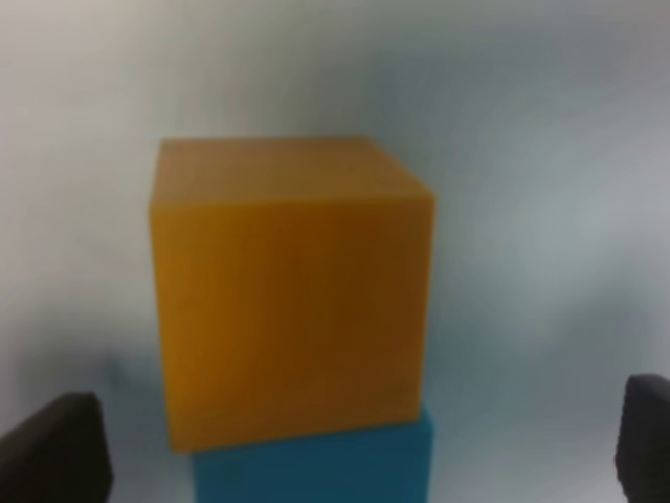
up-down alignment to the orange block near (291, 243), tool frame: up: 4 centimeters
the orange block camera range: 9 centimeters
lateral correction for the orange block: left
